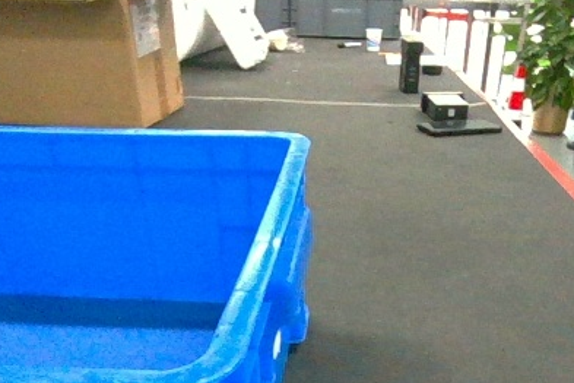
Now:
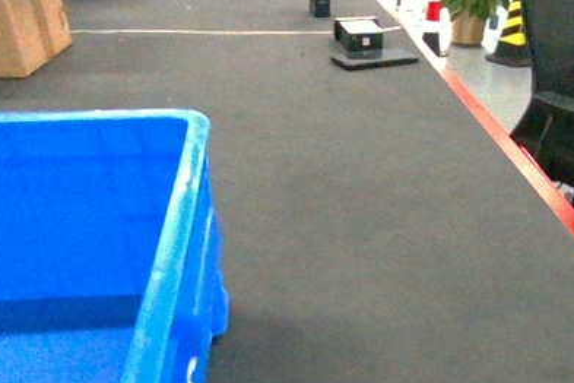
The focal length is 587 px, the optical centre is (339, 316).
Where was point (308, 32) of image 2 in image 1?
[397, 105]
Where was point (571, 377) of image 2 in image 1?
out of view
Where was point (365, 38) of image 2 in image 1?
[451, 110]
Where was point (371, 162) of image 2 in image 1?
[451, 213]
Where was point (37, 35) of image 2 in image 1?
[156, 96]
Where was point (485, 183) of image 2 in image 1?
[564, 236]
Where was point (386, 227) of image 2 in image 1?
[463, 267]
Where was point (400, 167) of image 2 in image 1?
[480, 218]
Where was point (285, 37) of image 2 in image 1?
[375, 108]
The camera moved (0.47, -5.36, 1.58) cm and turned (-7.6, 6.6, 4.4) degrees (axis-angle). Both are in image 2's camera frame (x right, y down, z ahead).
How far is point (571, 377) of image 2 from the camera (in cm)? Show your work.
Match in image 1: out of view, so can't triangulate
Depth by eye ≈ 46.6 cm
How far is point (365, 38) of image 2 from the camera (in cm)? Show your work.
Match in image 1: (451, 110)
Lens distortion: small
Corrected for the turn = (451, 110) rotated by (7.6, -6.6, -4.4) degrees = (367, 15)
Parallax in y = 15 − 38 = -23 px
Pixels from centre = 15 − 316 = -301 px
Depth = (focal length × move down − pixels from centre × move ahead) / parallax = (587 × (-5.36) − (-301) × 1.58) / (-23) = (-3146.32 − (-475.58)) / (-23) = -2670.74 / (-23) = 116.1 cm
